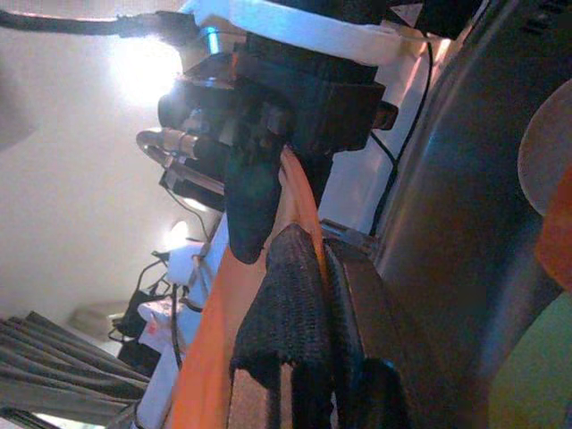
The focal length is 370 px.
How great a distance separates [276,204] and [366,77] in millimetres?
60

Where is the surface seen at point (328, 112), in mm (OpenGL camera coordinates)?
(14, 35, -122)

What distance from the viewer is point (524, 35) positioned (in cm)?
36.3

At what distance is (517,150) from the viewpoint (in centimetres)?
44.2

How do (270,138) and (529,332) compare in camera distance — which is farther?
(529,332)

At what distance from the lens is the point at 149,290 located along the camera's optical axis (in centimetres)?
64.7

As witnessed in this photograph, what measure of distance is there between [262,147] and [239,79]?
3.7 cm

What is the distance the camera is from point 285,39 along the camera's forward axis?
4.43 inches

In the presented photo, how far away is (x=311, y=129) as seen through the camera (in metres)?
0.121

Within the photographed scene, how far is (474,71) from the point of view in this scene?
0.428 meters

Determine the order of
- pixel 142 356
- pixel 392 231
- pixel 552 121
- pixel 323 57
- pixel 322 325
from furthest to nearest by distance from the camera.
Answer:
pixel 142 356 → pixel 392 231 → pixel 552 121 → pixel 323 57 → pixel 322 325

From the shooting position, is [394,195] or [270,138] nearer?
[270,138]

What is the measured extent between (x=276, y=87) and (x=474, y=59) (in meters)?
0.384

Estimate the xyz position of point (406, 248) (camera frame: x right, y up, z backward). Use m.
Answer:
(0.159, -0.044, -0.486)

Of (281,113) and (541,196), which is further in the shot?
(541,196)

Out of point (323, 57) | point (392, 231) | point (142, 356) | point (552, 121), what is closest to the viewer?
point (323, 57)

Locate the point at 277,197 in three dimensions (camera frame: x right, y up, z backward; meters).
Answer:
(-0.004, 0.007, -0.147)

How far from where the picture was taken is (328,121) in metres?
0.126

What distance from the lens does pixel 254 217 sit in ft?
0.535

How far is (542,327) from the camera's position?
36.9cm

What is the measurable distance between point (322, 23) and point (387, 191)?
50.5 cm

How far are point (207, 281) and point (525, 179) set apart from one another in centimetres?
42.7
